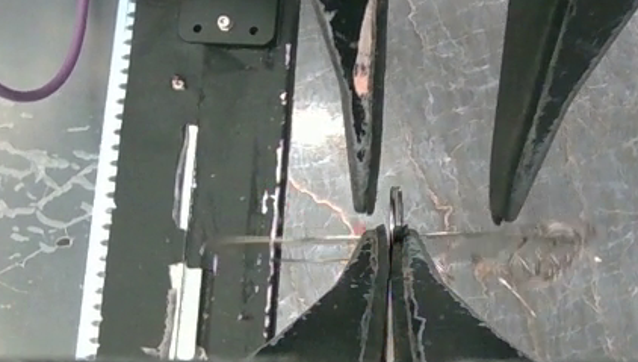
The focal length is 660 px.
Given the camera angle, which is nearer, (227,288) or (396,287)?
(396,287)

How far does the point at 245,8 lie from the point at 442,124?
0.526 feet

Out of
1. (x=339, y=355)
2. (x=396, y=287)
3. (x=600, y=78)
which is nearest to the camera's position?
(x=339, y=355)

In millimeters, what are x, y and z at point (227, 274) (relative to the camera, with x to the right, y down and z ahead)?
(-59, 63, 451)

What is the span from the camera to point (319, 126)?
0.46m

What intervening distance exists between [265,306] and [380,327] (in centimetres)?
36.2

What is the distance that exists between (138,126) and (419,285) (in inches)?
15.61

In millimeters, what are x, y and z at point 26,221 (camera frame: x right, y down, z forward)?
(-198, 28, 475)

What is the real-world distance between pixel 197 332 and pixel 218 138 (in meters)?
0.13

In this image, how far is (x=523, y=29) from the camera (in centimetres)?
13.6

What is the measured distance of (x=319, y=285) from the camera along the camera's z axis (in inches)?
17.41

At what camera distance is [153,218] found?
0.46 meters

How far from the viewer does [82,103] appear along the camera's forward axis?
0.48 meters

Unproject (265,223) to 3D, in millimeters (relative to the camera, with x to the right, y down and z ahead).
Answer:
(-35, 29, 452)

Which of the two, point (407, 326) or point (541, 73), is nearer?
point (407, 326)

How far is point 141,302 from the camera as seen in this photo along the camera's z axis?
1.493 ft

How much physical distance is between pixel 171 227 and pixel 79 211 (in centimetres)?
6.6

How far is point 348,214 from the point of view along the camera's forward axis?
446 millimetres

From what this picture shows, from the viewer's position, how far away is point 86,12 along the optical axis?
1.606 feet

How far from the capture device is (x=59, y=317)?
0.46 metres

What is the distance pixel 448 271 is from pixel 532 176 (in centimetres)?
29.5

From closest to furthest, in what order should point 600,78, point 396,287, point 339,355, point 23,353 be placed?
1. point 339,355
2. point 396,287
3. point 600,78
4. point 23,353

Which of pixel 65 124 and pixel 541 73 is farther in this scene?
pixel 65 124
